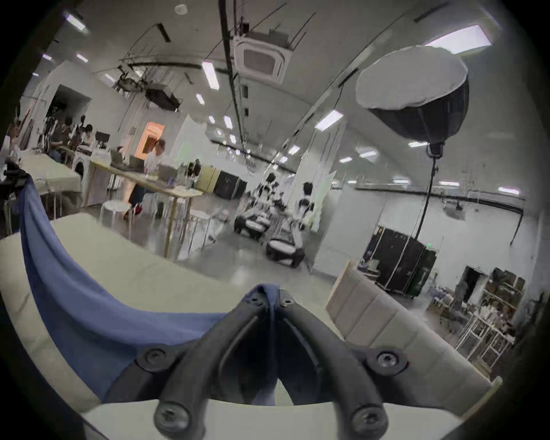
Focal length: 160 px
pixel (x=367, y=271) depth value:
321.8 cm
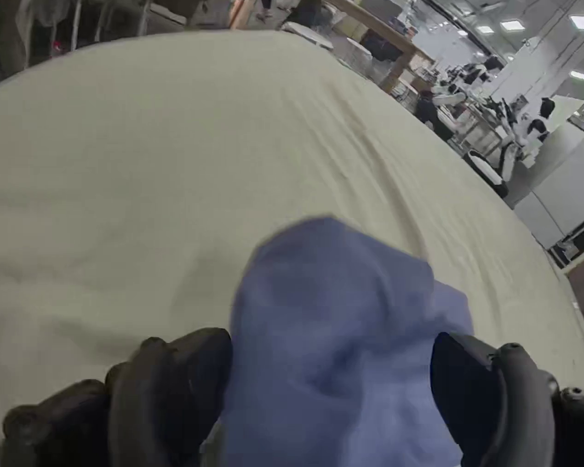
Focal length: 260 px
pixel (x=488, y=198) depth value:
73.5 cm
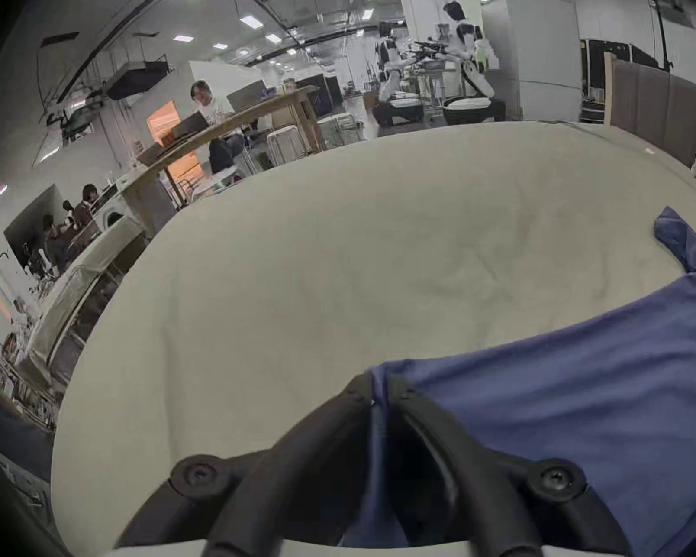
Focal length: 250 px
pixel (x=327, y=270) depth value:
29.2 cm
